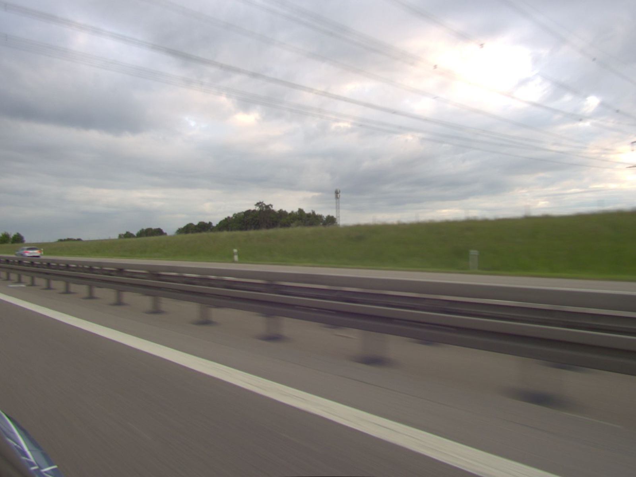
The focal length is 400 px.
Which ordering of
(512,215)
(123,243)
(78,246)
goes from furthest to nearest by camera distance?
(78,246), (123,243), (512,215)

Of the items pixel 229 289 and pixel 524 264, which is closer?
pixel 229 289

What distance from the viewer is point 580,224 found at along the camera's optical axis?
24.9 metres

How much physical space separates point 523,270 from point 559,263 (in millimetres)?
1786

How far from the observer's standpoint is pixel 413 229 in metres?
34.1

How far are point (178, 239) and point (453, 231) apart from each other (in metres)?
39.7

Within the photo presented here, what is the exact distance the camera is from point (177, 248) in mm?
48118

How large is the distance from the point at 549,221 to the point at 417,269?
36.6ft

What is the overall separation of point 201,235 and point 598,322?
54.2 meters

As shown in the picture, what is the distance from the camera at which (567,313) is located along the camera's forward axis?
5411mm

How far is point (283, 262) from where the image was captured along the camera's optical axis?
30.9 meters

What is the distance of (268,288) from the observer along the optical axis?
9207mm

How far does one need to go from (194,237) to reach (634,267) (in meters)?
49.1

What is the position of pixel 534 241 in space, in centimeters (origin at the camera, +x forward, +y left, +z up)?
(2382, -1326, -18)

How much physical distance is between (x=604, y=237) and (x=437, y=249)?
30.8 feet

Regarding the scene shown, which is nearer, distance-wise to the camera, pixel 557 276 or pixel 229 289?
pixel 229 289

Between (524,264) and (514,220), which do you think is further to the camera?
(514,220)

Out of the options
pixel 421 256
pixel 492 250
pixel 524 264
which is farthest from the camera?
pixel 421 256

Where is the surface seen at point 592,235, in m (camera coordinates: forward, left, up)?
(21.62, -15.34, 0.15)

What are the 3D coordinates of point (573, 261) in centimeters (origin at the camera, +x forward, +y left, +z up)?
(1972, -1301, -113)

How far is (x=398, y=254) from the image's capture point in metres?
27.5

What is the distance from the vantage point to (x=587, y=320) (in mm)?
5235

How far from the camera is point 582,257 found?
65.6 feet
